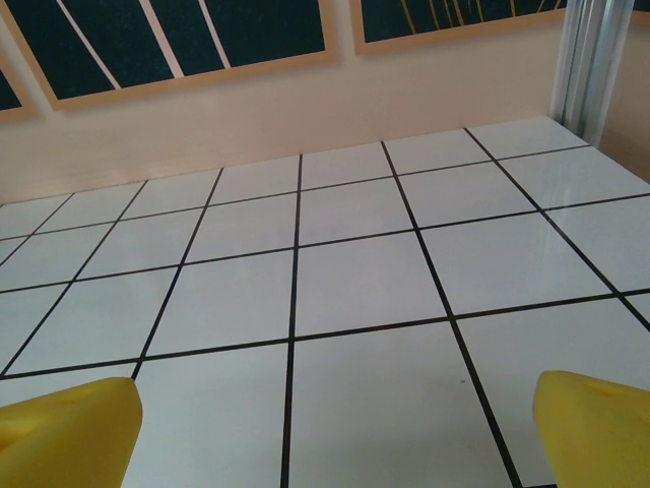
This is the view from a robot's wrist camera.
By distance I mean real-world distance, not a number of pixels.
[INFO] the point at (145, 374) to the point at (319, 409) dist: 115 mm.
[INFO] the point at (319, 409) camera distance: 210 mm.
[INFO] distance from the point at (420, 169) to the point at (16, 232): 451 mm.
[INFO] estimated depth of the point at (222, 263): 332 mm.
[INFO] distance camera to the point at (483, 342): 227 mm.
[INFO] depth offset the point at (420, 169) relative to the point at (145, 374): 164 mm.
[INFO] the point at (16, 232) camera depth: 447 mm.
